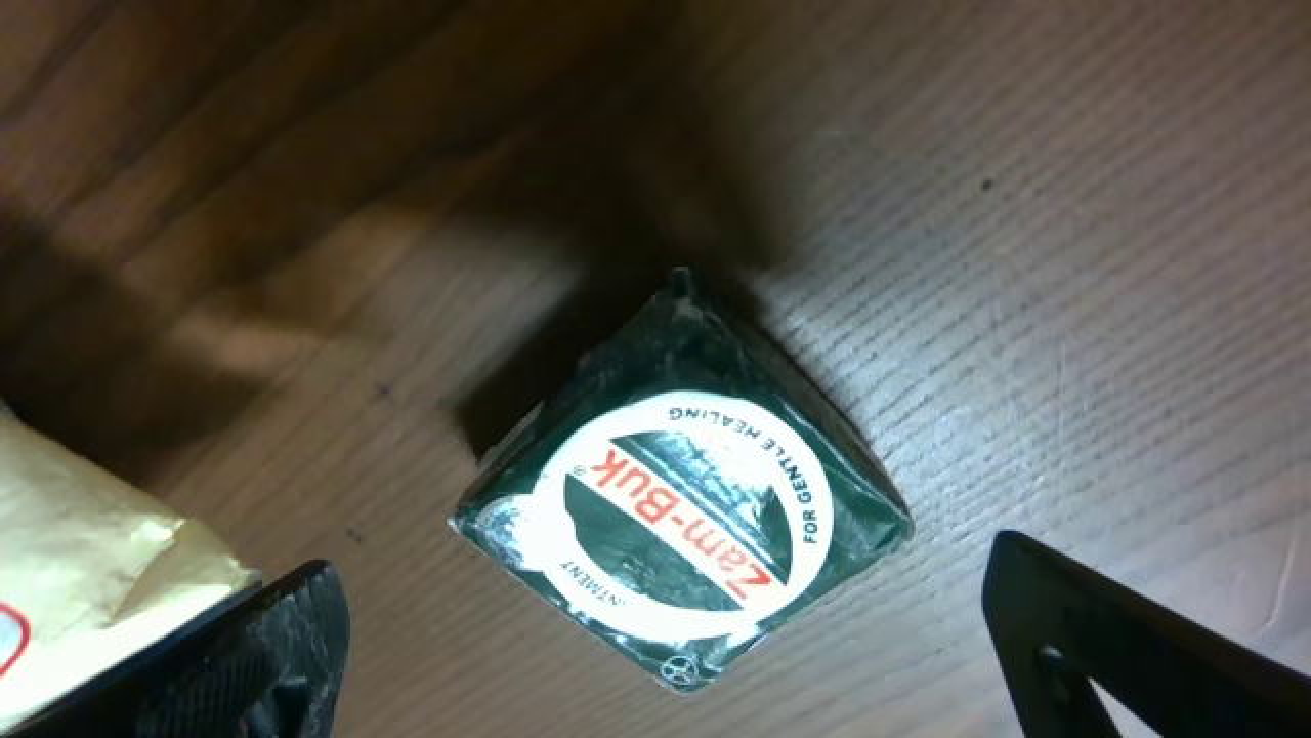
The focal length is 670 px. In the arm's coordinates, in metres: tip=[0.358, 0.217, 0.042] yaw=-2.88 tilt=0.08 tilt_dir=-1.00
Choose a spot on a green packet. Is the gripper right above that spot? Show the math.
Green packet: pixel (681, 501)
Where the gripper would land: (652, 511)
Gap right in the picture ≈ 0.005 m
Gap up in the picture ≈ 0.002 m
Picture right, in the arm's axes = (cos(yaw), sin(yaw)) = (cos(-2.88), sin(-2.88)) = (-0.966, -0.259)
Picture up, in the arm's axes = (-sin(yaw), cos(yaw)) = (0.259, -0.966)
Move = gap right × picture right + gap up × picture up = 0.005 × (-0.966, -0.259) + 0.002 × (0.259, -0.966) = (-0.004, -0.003) m
New position = tip + move = (0.358, 0.217) + (-0.004, -0.003) = (0.354, 0.214) m
Length of the move = √((-0.004)² + (-0.003)²) = 0.005 m
Lined up (within 0.02 m)? 0.005 < 0.02, so yes
